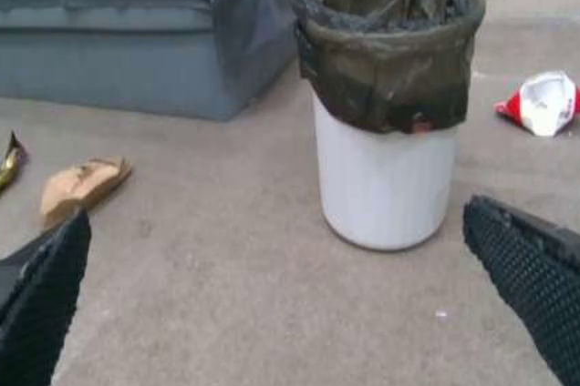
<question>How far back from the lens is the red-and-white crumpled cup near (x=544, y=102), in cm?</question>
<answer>83 cm</answer>
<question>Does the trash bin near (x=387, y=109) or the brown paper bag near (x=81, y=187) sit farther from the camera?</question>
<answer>The brown paper bag</answer>
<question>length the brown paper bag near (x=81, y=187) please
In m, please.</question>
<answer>0.18 m</answer>
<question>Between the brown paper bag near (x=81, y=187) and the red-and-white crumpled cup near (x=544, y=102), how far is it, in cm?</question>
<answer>87 cm</answer>
